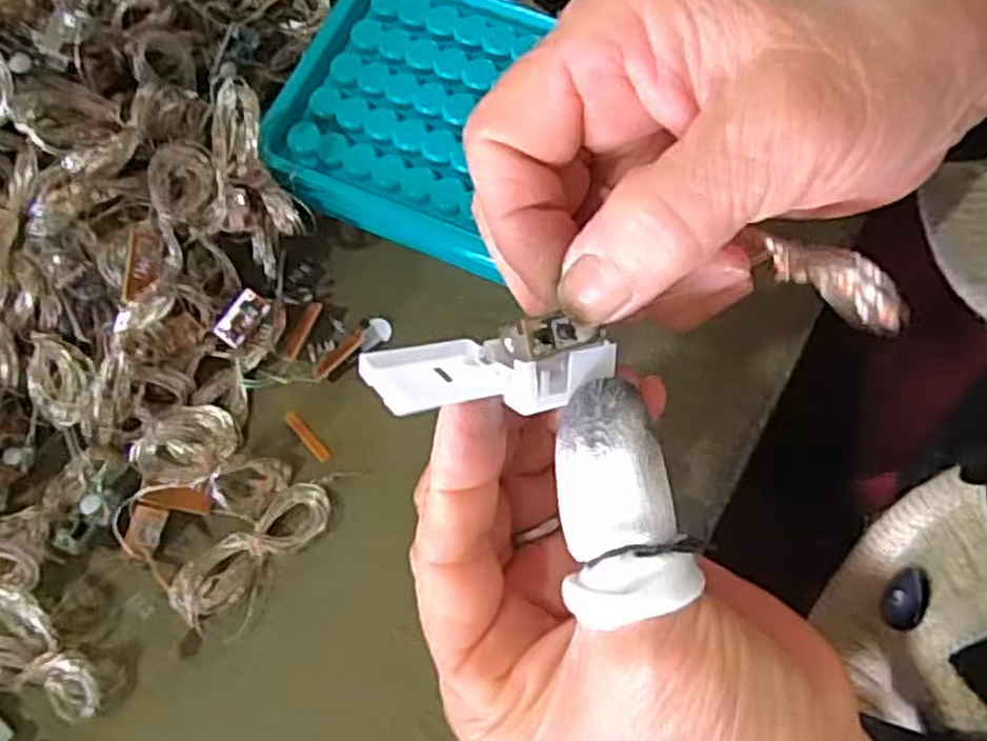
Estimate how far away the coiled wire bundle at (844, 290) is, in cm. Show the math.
Edge pixels: (763, 233), (907, 321)
Actual size ≈ 3.7 cm
Apparent size = √((907 − 763)² + (321 − 233)²) = 169 px
Focal length ≈ 810 px
Distance from the camera = focal length × actual size ÷ apparent size = 810 × 3.7 ÷ 169 = 17.7 cm
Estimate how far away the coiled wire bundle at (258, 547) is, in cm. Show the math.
Edge pixels: (174, 611), (332, 497)
Actual size ≈ 6.3 cm
Apparent size = √((332 − 174)² + (611 − 497)²) = 195 px
Distance from the camera = focal length × actual size ÷ apparent size = 810 × 6.3 ÷ 195 = 26.2 cm
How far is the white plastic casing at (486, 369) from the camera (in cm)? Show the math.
Edge pixels: (376, 395), (617, 346)
Actual size ≈ 5.2 cm
Apparent size = √((617 − 376)² + (395 − 346)²) = 246 px
Distance from the camera = focal length × actual size ÷ apparent size = 810 × 5.2 ÷ 246 = 17.1 cm
